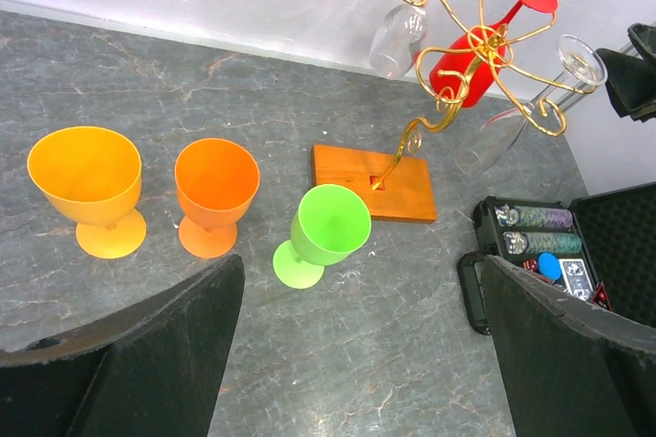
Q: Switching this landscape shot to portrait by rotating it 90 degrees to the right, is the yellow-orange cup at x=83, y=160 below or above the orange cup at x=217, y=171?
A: above
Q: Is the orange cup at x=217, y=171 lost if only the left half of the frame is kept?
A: no
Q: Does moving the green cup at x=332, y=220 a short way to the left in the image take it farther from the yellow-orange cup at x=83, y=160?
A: no
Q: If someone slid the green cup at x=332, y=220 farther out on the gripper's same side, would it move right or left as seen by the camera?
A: left
